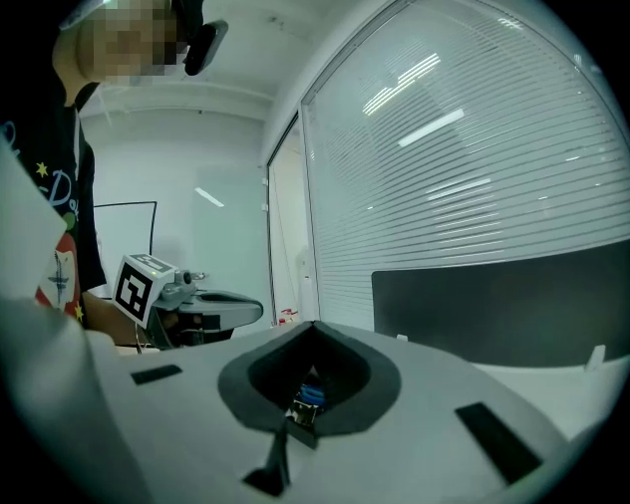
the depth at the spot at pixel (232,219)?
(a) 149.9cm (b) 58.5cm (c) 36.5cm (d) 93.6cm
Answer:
(a) 149.9cm
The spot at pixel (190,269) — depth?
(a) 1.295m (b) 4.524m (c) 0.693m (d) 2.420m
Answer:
(a) 1.295m
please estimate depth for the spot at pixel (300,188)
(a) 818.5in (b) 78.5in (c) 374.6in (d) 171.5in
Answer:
(b) 78.5in
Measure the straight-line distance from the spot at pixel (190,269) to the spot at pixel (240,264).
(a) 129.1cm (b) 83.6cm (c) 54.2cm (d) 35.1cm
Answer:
(c) 54.2cm
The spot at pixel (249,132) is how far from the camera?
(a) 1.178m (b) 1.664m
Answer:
(b) 1.664m
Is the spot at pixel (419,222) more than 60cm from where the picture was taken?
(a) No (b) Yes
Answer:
(a) No
